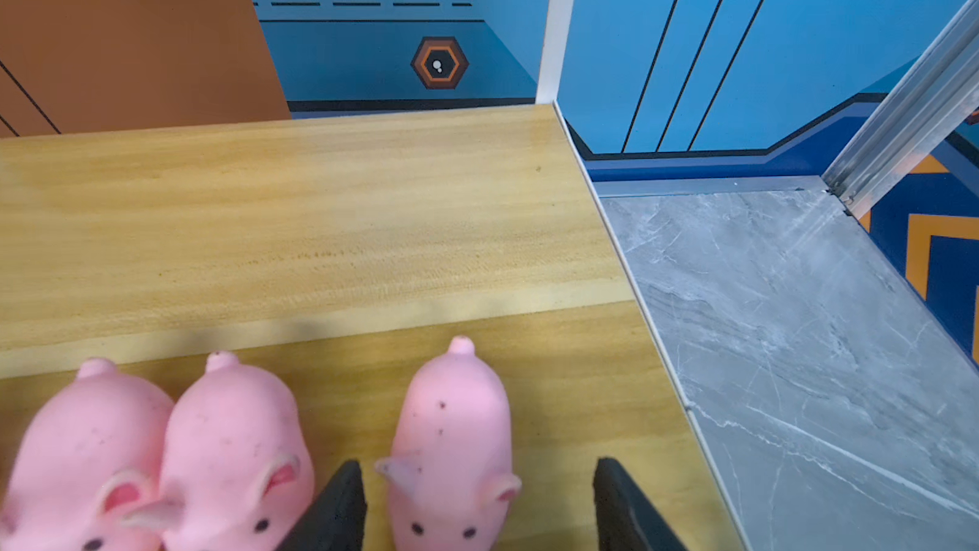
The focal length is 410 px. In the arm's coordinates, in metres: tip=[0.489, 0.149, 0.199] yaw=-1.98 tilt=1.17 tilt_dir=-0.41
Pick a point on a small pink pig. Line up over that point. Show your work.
Small pink pig: at (446, 467)
Where the gripper would land: (482, 481)
Gap right in the image ≈ -0.008 m
Gap up in the image ≈ 0.002 m
Image right, in the arm's axes = (cos(yaw), sin(yaw)) = (cos(-1.98), sin(-1.98)) = (-0.398, -0.917)
Image up, in the arm's axes = (-sin(yaw), cos(yaw)) = (0.917, -0.398)
Move = gap right × image right + gap up × image up = -0.008 × (-0.398, -0.917) + 0.002 × (0.917, -0.398) = (0.005, 0.007) m
Target = tip + move = (0.489, 0.149) + (0.005, 0.007) = (0.494, 0.156) m
Distance to move = √(0.005² + 0.007²) = 0.009 m
Lined up to begin with (within 0.02 m)? 0.009 < 0.02, so yes
